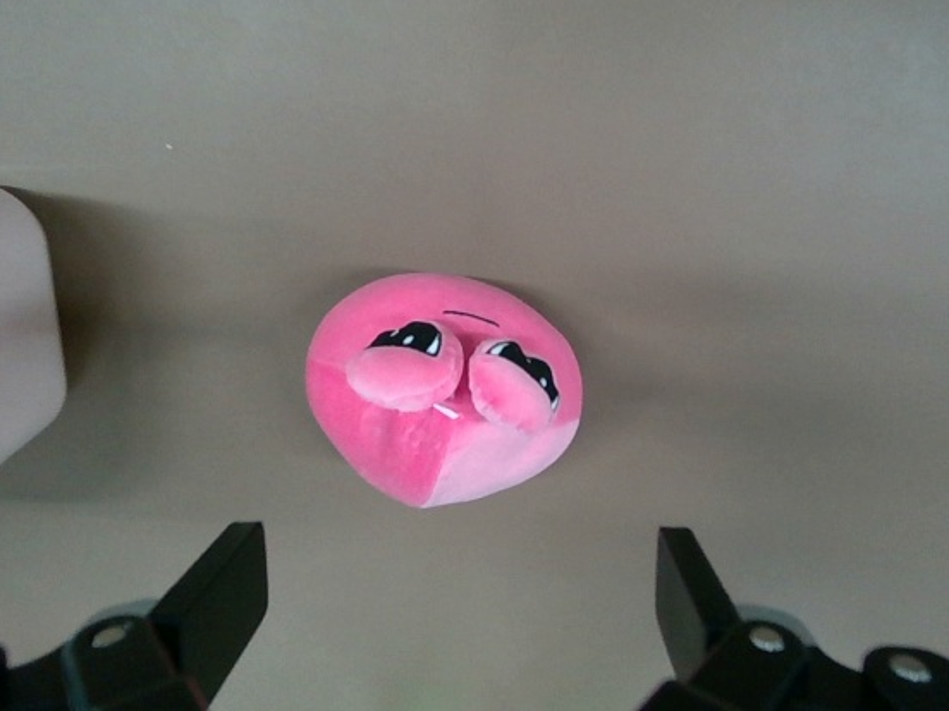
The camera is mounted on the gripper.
Operator: Relative to the hand, does the plush at (446,388) fall on the left or right? Answer in a sentence.
Robot: The answer is left.
Operator: I need the approach-axis distance from the fingertips to the plush at (446,388). Tell me briefly.
Robot: 17.7 cm or so.
